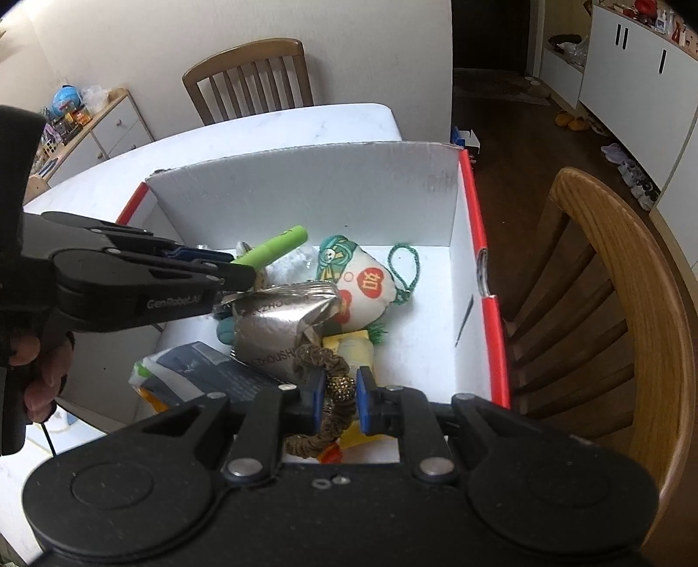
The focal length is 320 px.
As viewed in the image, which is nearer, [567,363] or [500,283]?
[567,363]

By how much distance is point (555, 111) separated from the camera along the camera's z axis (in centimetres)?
174.9

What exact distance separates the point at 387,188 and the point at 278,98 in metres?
1.05

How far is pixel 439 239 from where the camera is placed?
0.28m

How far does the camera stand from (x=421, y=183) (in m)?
0.23

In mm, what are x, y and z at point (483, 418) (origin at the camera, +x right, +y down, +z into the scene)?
(41, 35, 84)

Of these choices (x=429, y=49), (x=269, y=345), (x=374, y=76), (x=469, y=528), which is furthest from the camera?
(x=374, y=76)

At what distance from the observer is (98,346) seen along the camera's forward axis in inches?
8.06

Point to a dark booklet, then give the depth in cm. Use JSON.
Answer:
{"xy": [210, 371], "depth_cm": 21.9}

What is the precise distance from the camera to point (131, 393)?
0.783ft

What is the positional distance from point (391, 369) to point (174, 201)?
0.25 m

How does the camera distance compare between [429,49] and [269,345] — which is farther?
[429,49]

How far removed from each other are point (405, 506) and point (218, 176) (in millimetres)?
271

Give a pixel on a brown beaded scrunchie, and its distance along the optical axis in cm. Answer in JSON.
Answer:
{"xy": [340, 388], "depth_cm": 14.0}

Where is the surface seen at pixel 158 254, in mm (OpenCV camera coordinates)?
(-123, -29, 191)

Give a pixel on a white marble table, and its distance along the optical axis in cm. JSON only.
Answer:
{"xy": [284, 127], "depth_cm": 46.1}

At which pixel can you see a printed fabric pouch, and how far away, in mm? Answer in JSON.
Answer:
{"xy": [367, 284], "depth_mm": 228}

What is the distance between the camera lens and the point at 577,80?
1435mm

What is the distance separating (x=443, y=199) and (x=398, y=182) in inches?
1.53

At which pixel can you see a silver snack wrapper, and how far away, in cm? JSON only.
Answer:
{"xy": [279, 332], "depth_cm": 20.6}

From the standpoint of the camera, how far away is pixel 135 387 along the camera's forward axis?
0.20 metres

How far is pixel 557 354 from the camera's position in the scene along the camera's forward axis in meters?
0.88
